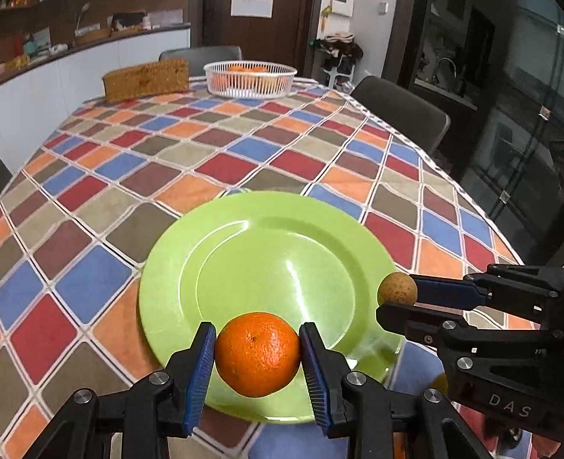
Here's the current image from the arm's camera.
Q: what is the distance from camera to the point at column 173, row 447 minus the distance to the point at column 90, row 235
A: Estimated -0.119 m.
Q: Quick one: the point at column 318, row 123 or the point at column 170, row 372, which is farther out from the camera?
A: The point at column 318, row 123 is further.
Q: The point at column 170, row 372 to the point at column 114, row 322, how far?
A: It's about 0.141 m.
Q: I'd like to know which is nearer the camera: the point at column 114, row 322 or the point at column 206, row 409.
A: The point at column 206, row 409, I think.
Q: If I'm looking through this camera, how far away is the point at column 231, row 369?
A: Somewhere near 0.093 m.
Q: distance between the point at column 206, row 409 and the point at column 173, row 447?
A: Estimated: 0.036 m.
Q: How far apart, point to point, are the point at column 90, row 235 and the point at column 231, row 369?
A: Estimated: 0.240 m.
